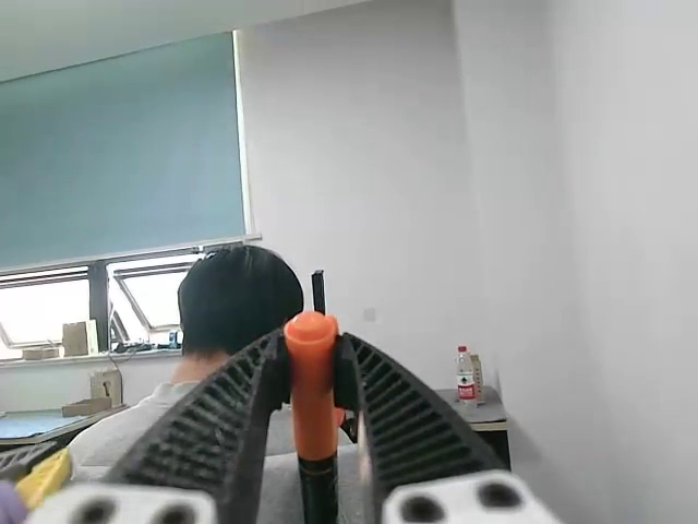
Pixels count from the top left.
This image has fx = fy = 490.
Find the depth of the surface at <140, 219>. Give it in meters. 2.37 meters
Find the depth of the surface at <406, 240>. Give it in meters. 2.07 meters
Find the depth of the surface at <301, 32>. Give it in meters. 2.18 meters
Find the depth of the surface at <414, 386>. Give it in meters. 0.11 meters
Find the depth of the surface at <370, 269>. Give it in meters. 2.10 meters
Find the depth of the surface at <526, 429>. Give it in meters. 1.67 meters
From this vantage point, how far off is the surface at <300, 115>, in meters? 2.19 meters
